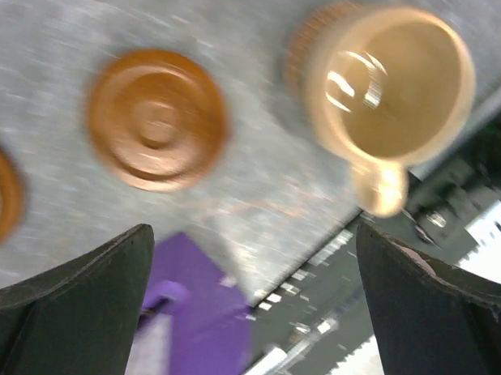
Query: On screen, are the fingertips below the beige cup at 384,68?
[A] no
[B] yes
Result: [B]
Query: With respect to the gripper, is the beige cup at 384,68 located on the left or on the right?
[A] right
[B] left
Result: [A]
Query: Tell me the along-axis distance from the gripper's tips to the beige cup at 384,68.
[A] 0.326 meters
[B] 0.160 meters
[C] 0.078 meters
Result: [B]
